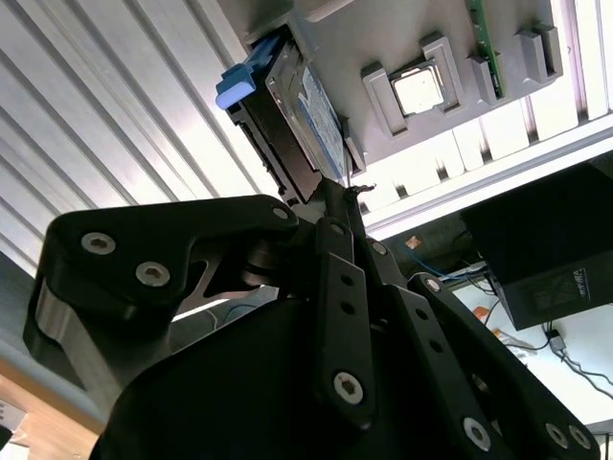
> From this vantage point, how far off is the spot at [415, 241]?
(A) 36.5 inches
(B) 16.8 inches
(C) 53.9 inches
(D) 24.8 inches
C
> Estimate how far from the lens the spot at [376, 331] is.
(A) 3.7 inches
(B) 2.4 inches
A
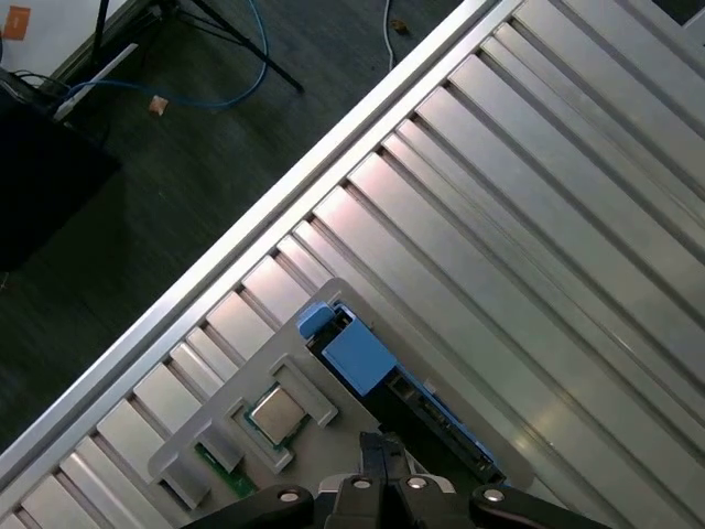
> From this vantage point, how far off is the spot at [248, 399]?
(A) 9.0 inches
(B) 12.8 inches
B
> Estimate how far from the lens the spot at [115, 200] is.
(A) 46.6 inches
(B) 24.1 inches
A
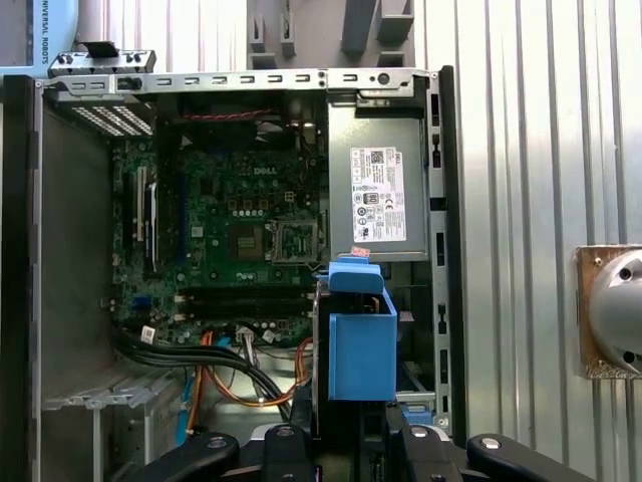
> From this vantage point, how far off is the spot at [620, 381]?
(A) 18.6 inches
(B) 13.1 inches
A
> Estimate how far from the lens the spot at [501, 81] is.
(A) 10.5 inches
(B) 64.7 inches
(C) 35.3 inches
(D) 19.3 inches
D
